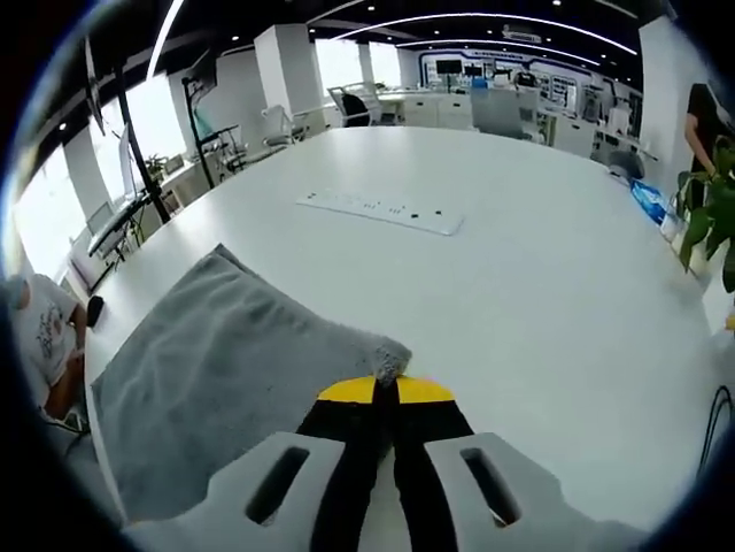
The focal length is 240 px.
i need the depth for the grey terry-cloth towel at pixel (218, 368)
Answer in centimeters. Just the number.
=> 17.4
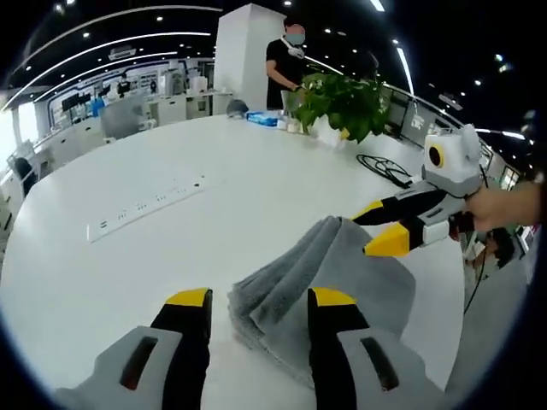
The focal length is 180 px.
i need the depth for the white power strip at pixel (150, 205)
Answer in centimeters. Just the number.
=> 28.0
